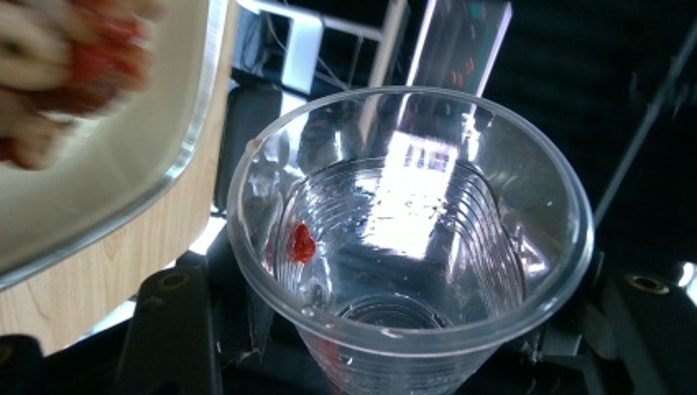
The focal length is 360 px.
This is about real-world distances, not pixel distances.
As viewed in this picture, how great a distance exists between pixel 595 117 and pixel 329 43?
151.0cm

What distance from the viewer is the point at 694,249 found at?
214.9 centimetres

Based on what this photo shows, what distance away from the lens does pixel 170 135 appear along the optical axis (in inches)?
5.41

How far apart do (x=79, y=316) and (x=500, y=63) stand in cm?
208.3

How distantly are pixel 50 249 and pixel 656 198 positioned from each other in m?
2.736

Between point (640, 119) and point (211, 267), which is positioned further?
point (640, 119)

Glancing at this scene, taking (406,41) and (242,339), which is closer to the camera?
(242,339)

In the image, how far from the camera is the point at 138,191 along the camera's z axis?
0.399 feet

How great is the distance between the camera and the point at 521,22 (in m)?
1.809

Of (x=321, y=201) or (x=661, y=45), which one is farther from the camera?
(x=661, y=45)

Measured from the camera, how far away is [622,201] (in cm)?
212.2

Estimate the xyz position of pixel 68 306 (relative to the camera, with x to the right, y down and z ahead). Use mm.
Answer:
(-223, 88, 283)

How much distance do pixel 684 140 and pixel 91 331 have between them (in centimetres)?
264.2

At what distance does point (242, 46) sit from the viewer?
1.761 meters

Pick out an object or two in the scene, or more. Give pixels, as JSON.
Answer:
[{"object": "clear cup", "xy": [411, 239]}]

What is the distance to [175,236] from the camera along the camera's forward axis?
0.421 meters

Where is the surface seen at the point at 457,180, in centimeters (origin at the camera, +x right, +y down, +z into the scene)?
(4.1, -0.6, 13.2)

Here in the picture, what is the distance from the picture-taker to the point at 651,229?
215.6 centimetres
